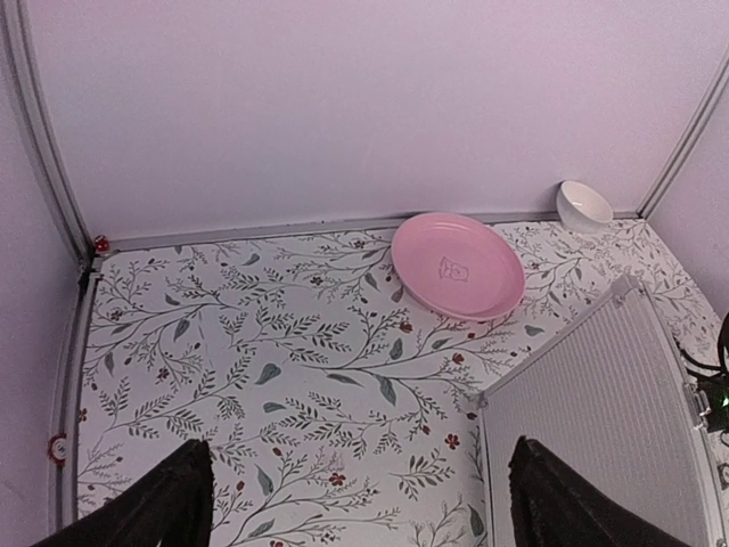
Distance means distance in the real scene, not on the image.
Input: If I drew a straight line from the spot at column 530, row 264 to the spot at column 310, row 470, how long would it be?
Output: About 45.0 cm.
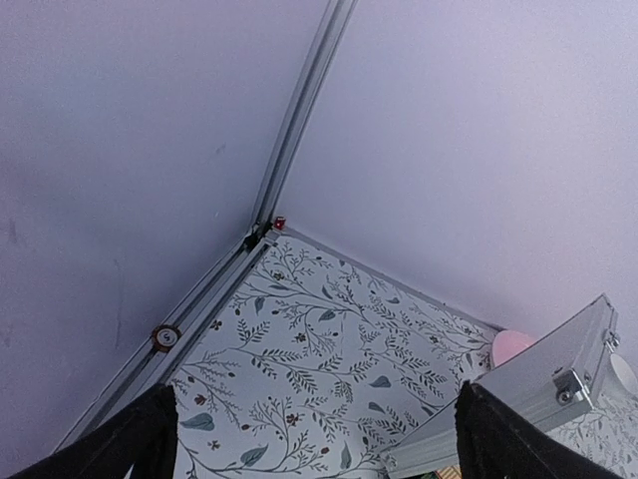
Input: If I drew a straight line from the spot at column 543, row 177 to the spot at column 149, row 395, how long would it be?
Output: About 56.8 cm.
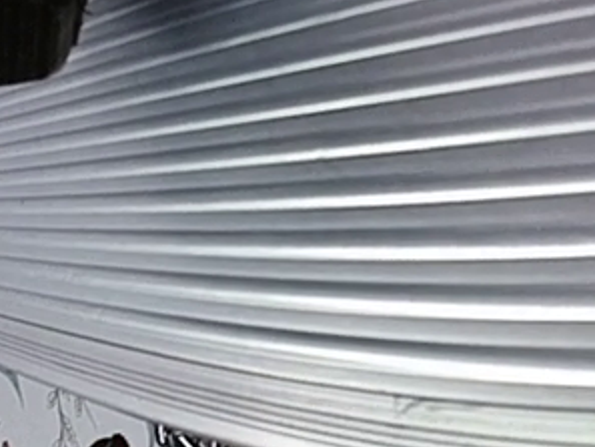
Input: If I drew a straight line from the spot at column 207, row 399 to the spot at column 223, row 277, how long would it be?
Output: About 1.3 cm.
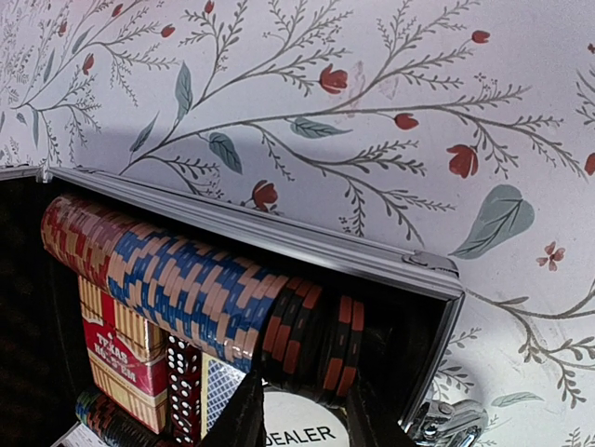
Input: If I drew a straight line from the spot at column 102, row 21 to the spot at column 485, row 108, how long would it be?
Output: About 22.7 cm.
